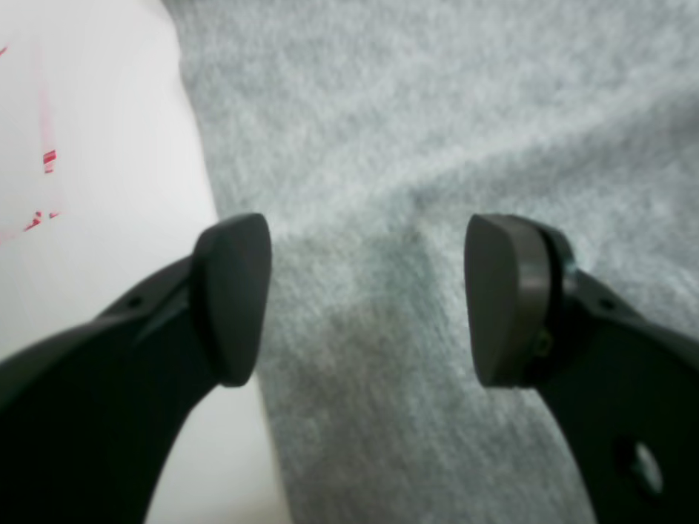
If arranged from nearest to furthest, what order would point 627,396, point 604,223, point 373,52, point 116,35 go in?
point 627,396 → point 604,223 → point 373,52 → point 116,35

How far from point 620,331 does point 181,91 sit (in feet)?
0.769

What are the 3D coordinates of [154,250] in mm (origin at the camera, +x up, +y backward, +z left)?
(5, -204, 95)

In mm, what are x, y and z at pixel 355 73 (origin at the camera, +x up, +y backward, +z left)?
(85, -183, -3)

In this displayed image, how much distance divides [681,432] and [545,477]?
82 mm

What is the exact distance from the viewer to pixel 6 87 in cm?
29.1

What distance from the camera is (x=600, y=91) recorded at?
5.61 inches

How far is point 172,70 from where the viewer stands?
23.2cm

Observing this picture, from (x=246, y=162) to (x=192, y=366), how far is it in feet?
0.433

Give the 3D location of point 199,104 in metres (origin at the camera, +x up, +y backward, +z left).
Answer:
(0.083, -0.217, 0.078)

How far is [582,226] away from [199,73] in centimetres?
20.4

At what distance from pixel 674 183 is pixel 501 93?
0.069 m

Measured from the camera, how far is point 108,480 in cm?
6.5

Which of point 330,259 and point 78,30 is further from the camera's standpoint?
point 78,30

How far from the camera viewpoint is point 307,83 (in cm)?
19.1

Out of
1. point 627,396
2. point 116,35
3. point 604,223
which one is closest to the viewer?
point 627,396

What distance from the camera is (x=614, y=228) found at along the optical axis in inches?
5.16

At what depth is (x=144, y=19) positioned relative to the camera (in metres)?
0.252

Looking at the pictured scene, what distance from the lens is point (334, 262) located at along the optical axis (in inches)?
6.52

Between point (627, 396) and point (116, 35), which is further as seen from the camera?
point (116, 35)

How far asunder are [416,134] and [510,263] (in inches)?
4.00

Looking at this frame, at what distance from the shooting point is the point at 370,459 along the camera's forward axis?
14.3cm

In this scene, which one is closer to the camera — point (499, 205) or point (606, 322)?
point (606, 322)
